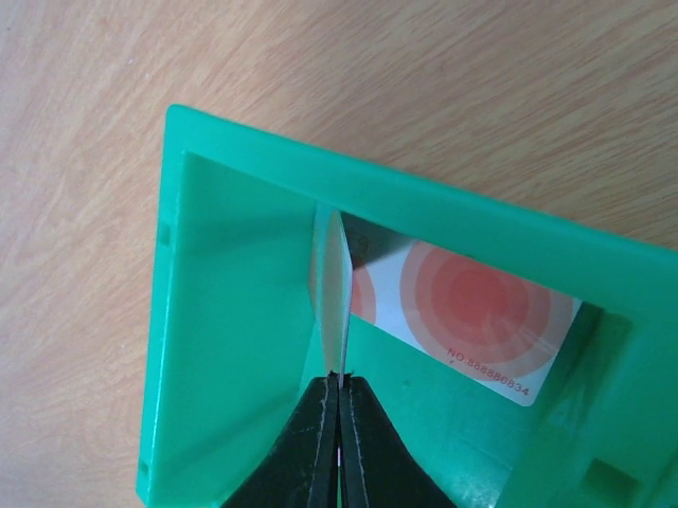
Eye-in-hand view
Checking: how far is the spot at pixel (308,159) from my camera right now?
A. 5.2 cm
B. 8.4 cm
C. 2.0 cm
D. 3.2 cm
B
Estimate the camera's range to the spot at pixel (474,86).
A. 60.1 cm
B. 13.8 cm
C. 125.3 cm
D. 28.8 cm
B
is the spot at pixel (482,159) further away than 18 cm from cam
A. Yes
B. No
B
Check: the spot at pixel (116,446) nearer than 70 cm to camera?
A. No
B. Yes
B
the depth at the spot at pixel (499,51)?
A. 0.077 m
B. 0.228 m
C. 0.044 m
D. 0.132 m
D
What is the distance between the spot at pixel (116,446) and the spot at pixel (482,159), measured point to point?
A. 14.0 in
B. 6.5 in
A
